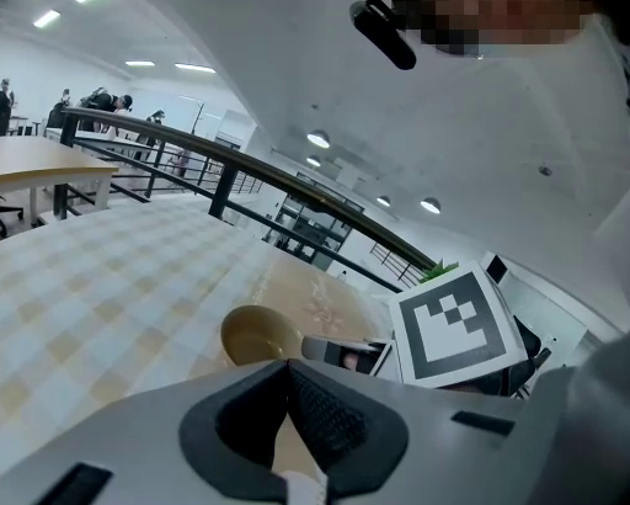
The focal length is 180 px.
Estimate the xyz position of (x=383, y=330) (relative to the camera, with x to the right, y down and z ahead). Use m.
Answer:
(0.204, 0.223, 0.512)

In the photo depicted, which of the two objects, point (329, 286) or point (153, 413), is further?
point (329, 286)

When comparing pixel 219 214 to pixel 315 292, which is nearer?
pixel 315 292

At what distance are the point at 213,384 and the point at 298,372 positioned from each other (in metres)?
0.04

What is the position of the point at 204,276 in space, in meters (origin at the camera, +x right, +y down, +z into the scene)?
(-0.202, 0.042, 0.305)

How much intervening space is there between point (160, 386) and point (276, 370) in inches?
5.72

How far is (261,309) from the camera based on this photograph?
0.24m

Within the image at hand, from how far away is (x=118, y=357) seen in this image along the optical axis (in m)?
0.11

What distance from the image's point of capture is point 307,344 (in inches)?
7.37

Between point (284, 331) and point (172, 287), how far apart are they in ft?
0.61

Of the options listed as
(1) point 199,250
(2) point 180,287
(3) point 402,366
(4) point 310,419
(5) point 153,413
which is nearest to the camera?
(5) point 153,413

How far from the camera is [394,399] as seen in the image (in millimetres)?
61

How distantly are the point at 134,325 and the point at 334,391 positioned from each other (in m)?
0.23

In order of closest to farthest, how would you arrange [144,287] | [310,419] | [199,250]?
[310,419] < [144,287] < [199,250]

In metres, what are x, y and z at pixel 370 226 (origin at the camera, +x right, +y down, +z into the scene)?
(0.256, -0.122, 0.857)

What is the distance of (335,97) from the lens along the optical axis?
3375 millimetres

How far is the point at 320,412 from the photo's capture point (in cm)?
6.8

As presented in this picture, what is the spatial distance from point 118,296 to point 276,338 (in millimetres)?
228

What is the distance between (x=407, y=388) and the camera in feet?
0.23

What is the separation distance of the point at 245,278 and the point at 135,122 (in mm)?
1091

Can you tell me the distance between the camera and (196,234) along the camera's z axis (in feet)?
1.39

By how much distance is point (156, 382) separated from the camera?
0.12 m

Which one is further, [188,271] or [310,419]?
[188,271]
